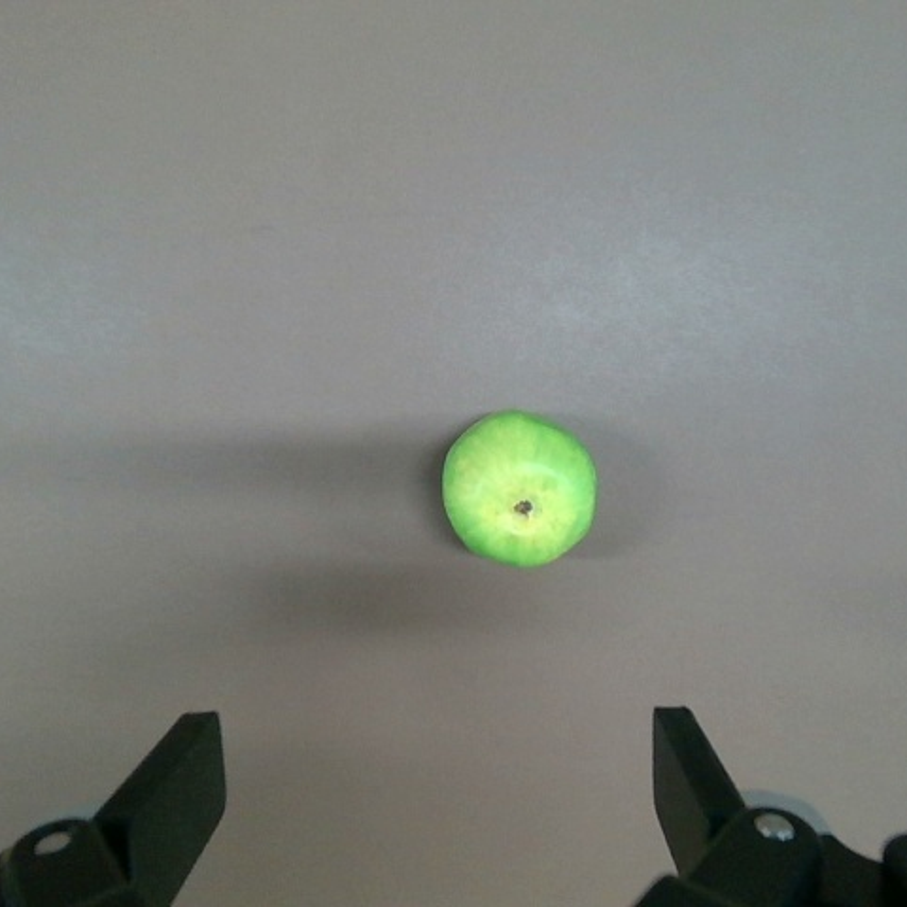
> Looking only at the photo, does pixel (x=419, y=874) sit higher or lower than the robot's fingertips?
Lower
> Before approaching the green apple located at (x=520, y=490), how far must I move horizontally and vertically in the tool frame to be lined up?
Right 2.8 cm, then up 2.3 cm
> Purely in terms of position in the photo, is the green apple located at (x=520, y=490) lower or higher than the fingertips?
Higher
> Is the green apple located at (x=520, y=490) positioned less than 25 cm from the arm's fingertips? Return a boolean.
True
